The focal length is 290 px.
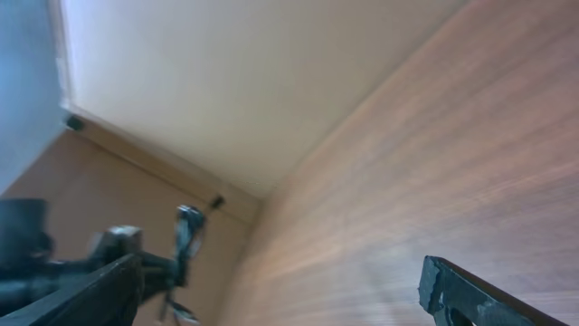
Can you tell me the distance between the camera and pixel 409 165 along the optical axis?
0.403 m

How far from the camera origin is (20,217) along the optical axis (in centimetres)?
30.0

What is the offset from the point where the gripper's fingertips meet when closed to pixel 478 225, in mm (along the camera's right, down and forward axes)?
(173, 22, 167)

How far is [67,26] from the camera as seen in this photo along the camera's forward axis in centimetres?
79.2

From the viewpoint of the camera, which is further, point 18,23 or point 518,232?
point 18,23

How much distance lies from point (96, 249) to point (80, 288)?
1.002ft

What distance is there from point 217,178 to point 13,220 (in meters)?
0.830

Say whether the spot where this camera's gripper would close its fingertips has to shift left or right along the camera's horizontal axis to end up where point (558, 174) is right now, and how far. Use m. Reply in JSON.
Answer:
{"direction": "right", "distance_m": 0.210}

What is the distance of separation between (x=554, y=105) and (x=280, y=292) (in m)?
0.504

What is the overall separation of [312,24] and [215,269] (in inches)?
31.34

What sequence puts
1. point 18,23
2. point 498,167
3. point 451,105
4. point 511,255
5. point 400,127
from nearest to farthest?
point 511,255 < point 498,167 < point 451,105 < point 400,127 < point 18,23

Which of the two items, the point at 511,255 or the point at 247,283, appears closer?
the point at 511,255

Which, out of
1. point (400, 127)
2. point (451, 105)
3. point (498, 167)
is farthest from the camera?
point (400, 127)

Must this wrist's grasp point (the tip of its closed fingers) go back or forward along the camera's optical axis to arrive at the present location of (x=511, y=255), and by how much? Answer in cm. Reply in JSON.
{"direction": "forward", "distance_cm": 13.0}

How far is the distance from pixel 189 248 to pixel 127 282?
0.285m

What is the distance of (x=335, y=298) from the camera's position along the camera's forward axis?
0.401 m

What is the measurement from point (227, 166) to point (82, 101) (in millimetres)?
563

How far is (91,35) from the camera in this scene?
0.790m

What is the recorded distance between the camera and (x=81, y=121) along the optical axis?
105.7 centimetres

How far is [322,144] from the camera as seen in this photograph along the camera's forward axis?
0.816m

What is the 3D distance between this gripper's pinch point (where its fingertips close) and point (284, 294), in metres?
0.498

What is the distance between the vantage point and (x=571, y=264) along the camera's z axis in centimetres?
18.9

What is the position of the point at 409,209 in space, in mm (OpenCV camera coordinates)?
(150, 58, 357)

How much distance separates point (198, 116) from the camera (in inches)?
35.84

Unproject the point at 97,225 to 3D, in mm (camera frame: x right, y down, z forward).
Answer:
(-590, 195, 907)

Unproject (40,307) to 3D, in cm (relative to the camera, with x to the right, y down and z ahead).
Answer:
(-5.1, 3.0, 6.0)

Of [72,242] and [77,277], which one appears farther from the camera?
[72,242]
